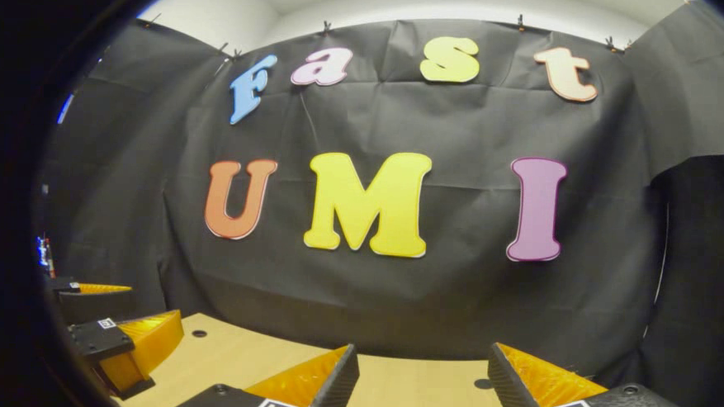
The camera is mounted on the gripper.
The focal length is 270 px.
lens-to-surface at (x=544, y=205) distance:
56 centimeters
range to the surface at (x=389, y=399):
42 centimeters
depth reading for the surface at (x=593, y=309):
45 centimeters
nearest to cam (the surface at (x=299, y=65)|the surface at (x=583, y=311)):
the surface at (x=583, y=311)
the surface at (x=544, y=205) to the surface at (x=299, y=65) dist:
107 centimeters
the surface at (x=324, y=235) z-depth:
74 centimeters
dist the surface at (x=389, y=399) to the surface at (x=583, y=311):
58 centimeters
